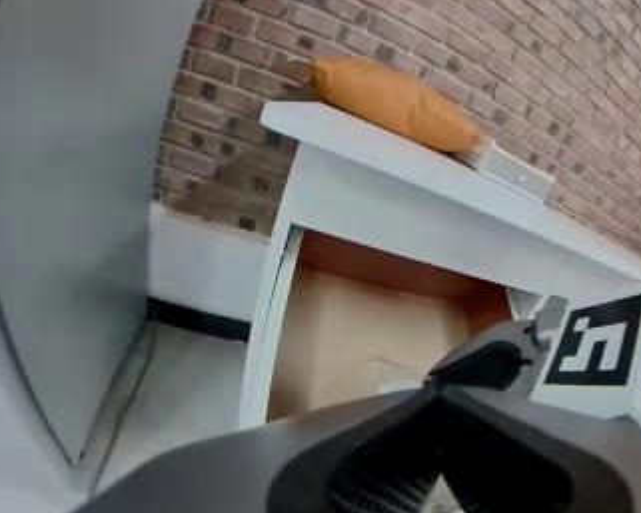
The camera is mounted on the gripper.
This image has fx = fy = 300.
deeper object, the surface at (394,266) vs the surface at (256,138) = the surface at (256,138)
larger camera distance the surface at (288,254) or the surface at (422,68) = the surface at (422,68)
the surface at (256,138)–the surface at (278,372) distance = 0.605 m
